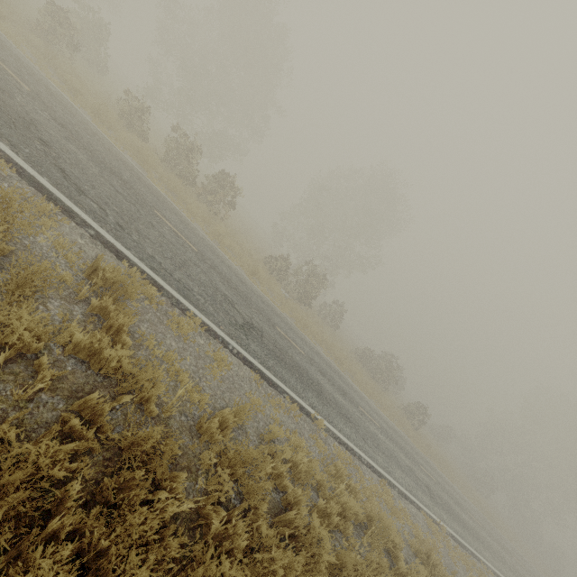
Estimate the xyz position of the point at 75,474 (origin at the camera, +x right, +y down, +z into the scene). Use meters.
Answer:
(-2.00, 1.75, 2.71)

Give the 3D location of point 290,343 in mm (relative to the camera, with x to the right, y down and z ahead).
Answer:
(88, 2137, 11305)

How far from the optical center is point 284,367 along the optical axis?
346 inches

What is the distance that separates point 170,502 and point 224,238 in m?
14.2

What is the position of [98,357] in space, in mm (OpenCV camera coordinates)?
(-2306, 838, 3506)

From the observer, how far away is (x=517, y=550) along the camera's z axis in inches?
994

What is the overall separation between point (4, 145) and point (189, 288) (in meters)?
4.16

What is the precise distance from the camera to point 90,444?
2.70 metres

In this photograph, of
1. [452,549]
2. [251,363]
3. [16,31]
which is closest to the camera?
[251,363]

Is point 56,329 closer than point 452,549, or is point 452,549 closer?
point 56,329

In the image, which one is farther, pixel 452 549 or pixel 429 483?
pixel 429 483

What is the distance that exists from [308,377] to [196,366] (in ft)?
18.1

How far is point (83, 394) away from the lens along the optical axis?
323 cm

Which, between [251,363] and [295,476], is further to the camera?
[251,363]

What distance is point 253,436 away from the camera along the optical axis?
5.30 metres

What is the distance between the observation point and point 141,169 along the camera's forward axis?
503 inches

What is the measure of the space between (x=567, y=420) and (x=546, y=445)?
4.76 metres

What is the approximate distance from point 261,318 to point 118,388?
23.0ft

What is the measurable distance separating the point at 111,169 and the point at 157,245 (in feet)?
10.5

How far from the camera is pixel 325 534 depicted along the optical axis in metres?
4.00

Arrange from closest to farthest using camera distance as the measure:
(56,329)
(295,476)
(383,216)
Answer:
(56,329) < (295,476) < (383,216)

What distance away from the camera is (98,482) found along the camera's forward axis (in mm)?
2854

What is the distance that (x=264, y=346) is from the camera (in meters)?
8.63
